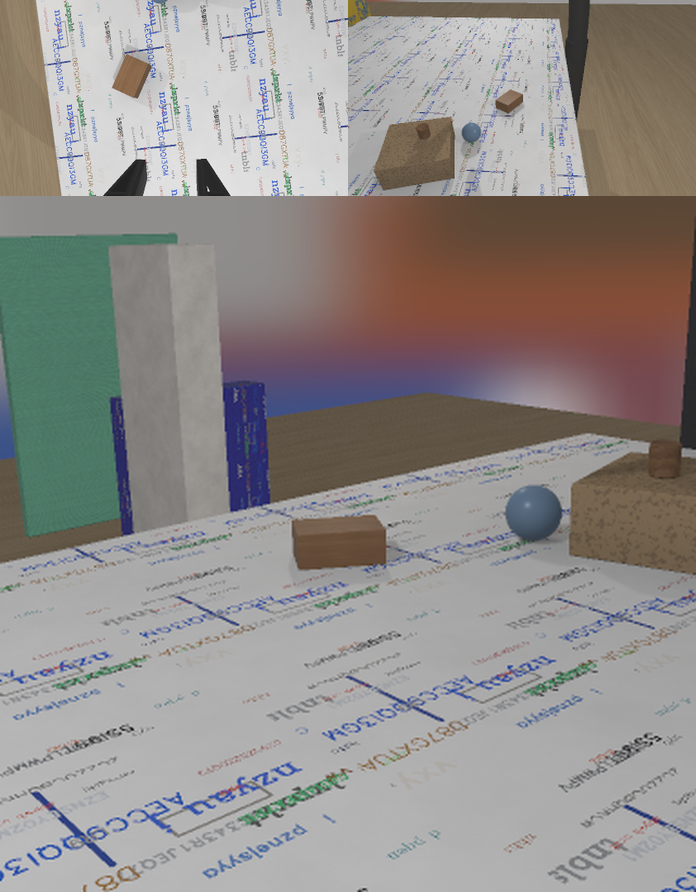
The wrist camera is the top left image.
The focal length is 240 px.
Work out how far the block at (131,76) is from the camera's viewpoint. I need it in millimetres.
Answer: About 415 mm from the camera.
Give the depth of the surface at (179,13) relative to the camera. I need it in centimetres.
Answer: Roughly 43.3 cm from the viewpoint.
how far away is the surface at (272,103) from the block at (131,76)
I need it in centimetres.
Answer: ~24.5 cm
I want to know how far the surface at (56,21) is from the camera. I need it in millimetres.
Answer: That's 467 mm.
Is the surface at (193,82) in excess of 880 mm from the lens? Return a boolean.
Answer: false
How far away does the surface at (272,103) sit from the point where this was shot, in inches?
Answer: 15.9 in, roughly.
